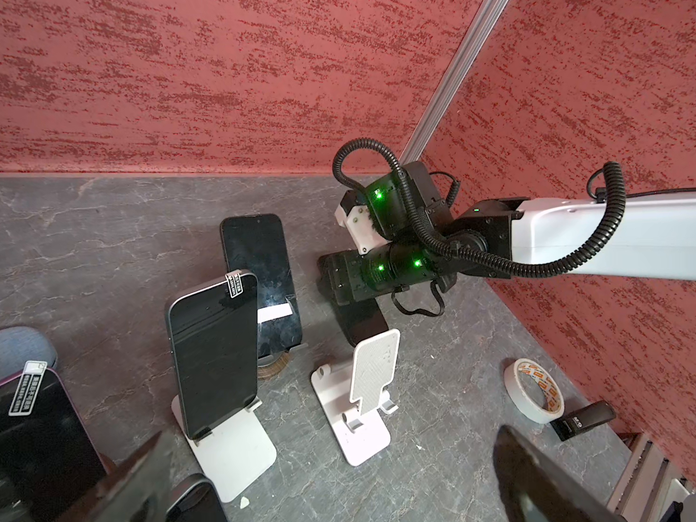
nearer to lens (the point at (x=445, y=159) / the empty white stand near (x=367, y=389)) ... The empty white stand near (x=367, y=389)
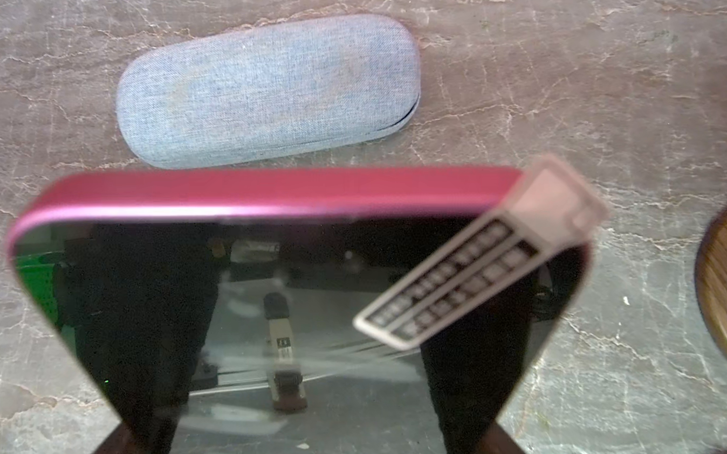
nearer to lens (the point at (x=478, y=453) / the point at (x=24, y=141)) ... The point at (x=478, y=453)
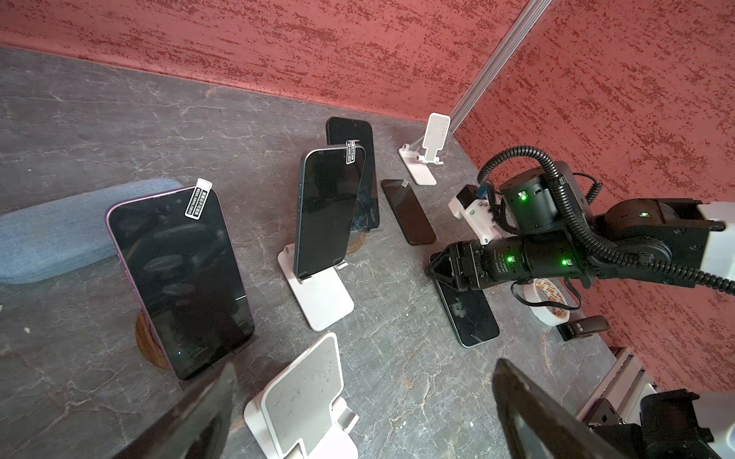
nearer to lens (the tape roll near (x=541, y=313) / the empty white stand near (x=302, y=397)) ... The empty white stand
